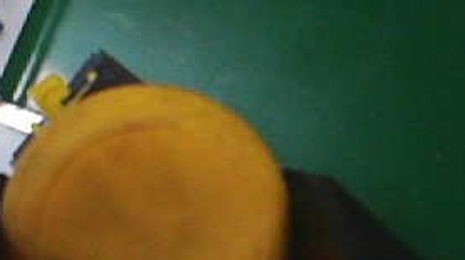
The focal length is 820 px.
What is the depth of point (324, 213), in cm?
10.5
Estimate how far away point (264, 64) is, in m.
0.226
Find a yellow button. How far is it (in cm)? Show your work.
Position in the image: (146, 222)
Edges: (5, 232), (287, 232)
Apparent size = 287 - 5 = 282 px
True size ≈ 3.8 cm
Distance = focal length · true size / apparent size = 820 · 3.8 / 282 = 11.0 cm
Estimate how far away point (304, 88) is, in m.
0.226
